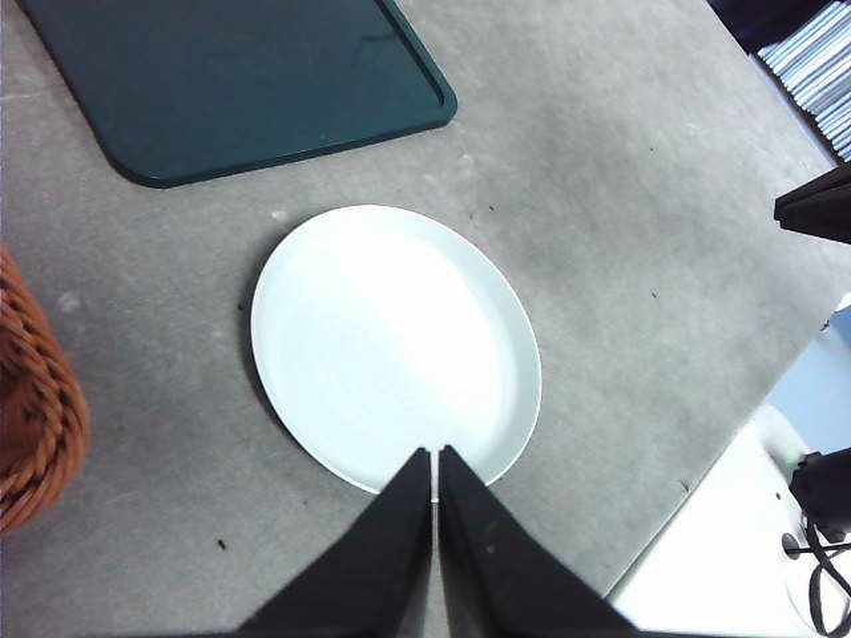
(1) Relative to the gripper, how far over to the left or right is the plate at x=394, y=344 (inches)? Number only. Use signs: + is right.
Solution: -1.0
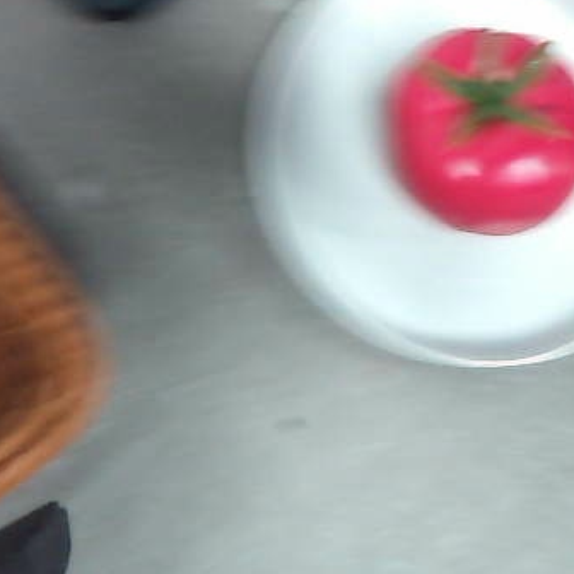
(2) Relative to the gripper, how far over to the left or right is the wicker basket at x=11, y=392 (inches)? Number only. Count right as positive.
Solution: -5.8
